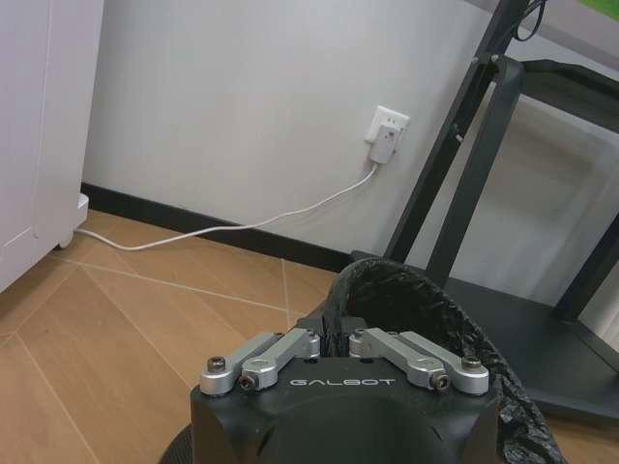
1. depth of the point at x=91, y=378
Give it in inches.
19.4 in
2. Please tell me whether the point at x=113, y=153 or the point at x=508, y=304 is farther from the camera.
the point at x=508, y=304
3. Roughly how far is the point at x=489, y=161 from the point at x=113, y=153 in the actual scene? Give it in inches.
30.8 in
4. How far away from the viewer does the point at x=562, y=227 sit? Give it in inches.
41.9 in
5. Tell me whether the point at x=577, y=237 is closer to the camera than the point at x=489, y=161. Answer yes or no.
no
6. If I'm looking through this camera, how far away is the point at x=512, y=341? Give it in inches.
32.0 in
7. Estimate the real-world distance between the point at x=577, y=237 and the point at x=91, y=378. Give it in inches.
47.8 in
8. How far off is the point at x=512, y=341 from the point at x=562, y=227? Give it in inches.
17.6 in
